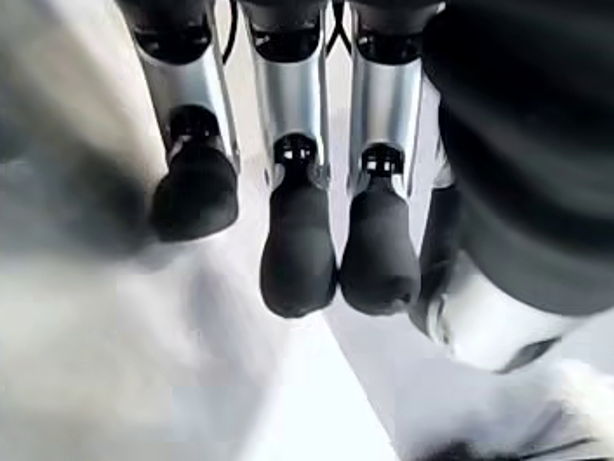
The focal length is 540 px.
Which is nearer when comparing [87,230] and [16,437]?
[16,437]

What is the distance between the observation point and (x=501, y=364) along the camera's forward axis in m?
0.124

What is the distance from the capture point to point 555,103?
0.060 metres

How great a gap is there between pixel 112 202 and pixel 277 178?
1.59 inches

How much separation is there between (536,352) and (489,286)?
0.030 m

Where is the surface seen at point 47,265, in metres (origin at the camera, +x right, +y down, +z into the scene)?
(-0.046, 0.006, 0.103)

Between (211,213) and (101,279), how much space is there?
2.6 cm

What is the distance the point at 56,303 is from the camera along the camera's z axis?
0.334ft

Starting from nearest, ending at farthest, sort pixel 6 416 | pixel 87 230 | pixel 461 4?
pixel 461 4
pixel 6 416
pixel 87 230

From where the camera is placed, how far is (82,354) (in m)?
0.103

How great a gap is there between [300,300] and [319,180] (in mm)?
36

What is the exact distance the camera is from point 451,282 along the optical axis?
11.4cm

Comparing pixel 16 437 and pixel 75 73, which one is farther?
pixel 75 73

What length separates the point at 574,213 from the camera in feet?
0.229

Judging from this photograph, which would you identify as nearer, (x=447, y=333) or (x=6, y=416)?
(x=6, y=416)

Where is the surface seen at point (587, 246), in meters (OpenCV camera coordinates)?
(0.039, 0.002, 0.073)

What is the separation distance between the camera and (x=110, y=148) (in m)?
0.135

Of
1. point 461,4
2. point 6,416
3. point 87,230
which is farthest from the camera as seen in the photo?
point 87,230

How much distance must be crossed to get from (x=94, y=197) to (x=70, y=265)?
0.019 meters

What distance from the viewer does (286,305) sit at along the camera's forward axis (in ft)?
0.406

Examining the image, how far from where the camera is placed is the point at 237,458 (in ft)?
0.458

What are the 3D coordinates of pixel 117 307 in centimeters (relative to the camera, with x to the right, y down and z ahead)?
(-3.8, 1.6, 11.6)

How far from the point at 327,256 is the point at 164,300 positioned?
0.132ft
